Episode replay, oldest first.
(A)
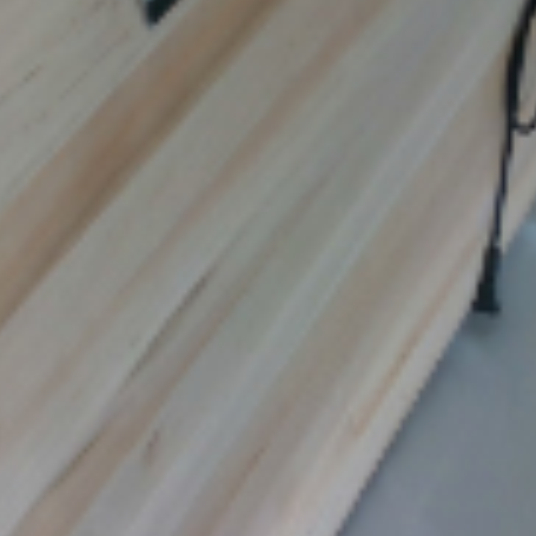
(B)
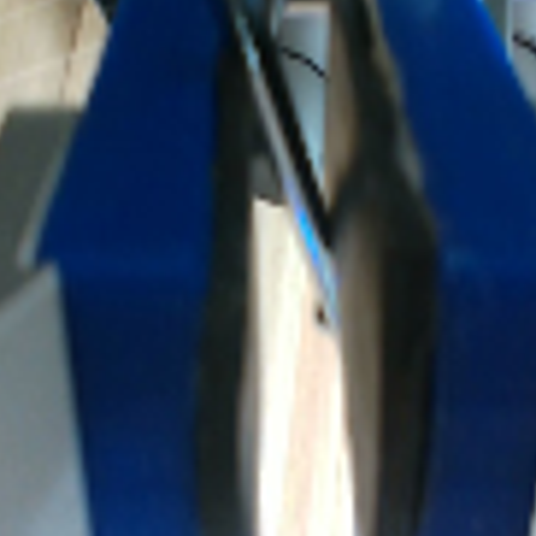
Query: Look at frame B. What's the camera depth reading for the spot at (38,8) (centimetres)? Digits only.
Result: 19.8
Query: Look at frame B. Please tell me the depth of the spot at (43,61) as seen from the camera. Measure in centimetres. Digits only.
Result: 20.2
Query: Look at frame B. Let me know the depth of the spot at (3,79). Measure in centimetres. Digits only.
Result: 18.8
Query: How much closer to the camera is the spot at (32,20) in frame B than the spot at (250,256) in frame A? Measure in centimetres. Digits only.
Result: 30.6
